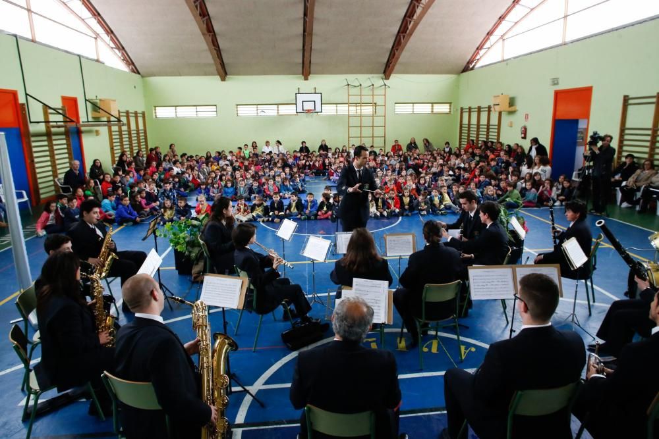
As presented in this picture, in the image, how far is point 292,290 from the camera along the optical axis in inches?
223

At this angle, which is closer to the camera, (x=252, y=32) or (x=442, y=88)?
(x=252, y=32)

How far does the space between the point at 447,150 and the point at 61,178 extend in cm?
1757

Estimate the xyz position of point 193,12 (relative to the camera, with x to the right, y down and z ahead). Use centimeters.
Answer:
(-503, -767, 1602)

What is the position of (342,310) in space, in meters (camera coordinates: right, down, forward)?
(0.08, 0.60, 2.86)

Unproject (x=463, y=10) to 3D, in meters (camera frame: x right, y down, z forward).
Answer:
(5.47, -8.52, 17.69)

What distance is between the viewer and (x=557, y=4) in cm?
1566

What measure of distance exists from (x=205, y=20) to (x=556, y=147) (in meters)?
14.7

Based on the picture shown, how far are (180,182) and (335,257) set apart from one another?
10723 mm

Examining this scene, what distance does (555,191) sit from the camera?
13.7 meters

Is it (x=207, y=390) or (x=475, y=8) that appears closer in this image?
(x=207, y=390)

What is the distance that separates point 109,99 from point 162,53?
13.2ft

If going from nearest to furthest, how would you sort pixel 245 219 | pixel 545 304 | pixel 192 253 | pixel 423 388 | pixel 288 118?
pixel 545 304, pixel 423 388, pixel 192 253, pixel 245 219, pixel 288 118

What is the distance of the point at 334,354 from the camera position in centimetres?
279

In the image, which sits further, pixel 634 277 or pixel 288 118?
pixel 288 118

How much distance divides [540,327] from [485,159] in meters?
16.8

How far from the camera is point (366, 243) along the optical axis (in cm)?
496

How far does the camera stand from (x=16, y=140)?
12625 millimetres

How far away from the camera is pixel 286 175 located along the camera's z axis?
16812mm

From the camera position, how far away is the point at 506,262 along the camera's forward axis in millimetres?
5906

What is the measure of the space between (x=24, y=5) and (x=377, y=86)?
16040 millimetres

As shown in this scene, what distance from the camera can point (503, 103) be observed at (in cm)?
1897

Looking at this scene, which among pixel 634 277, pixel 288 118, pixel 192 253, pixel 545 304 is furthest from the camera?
pixel 288 118
